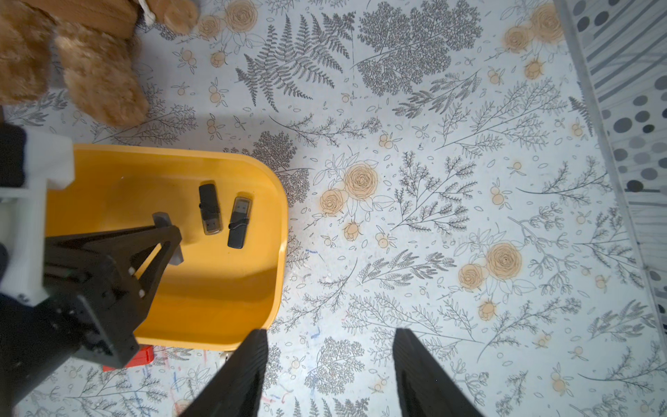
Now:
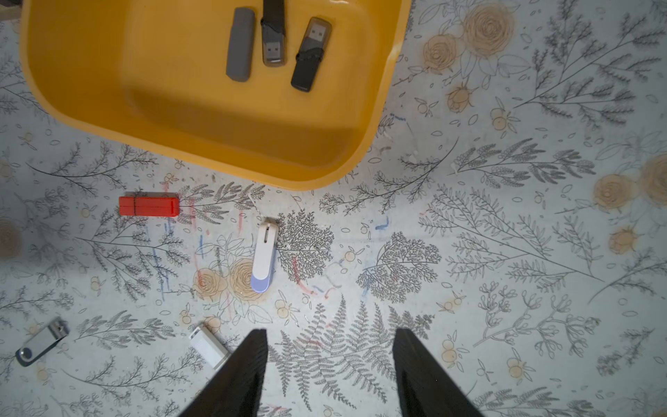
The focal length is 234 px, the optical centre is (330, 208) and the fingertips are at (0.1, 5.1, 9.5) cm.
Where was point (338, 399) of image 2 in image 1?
out of view
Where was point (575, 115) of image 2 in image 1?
[432, 228]
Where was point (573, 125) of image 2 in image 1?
[433, 235]
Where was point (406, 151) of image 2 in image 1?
[322, 274]
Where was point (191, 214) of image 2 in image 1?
[164, 356]
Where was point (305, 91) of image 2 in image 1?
[239, 248]
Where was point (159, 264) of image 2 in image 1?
[141, 405]
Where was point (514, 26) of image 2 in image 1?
[377, 176]
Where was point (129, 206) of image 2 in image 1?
[111, 363]
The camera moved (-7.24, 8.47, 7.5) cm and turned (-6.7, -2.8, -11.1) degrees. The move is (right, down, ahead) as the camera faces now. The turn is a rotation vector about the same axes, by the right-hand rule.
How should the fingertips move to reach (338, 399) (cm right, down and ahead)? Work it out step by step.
In image 1: out of view, so can't triangulate
Depth by eye ~ 22.3 cm
Right of the camera ~ 0.7 cm
Down from the camera ~ 17.1 cm
From the fingertips = (right, down, depth) - fingertips = (0.7, 17.1, 22.3) - (0.1, 5.1, 9.5) = (0.6, 12.0, 12.8) cm
Between the fingers? no
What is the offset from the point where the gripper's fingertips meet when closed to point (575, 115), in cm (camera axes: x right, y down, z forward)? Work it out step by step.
In image 1: (432, 228)
Lens distortion: small
Without the rotation = (432, 228) rotated by (6.7, 2.8, 11.1) degrees = (442, 222)
Disparity in x = 442 - 575 = -133 px
Pixels from centre = 442 - 330 = 112 px
Depth = (focal length * move right - pixels from centre * move ahead) / disparity = (234 * (-7.24) - 112 * 7.5) / (-133) = (-1694.16 - 840) / (-133) = -2534.16 / (-133) = 19.1 cm
Right of the camera ~ 20.1 cm
Down from the camera ~ -7.0 cm
From the fingertips = (right, down, depth) - fingertips = (20.1, -7.0, 19.1) - (0.1, 5.1, 9.5) = (20.0, -12.1, 9.6) cm
Between the fingers? no
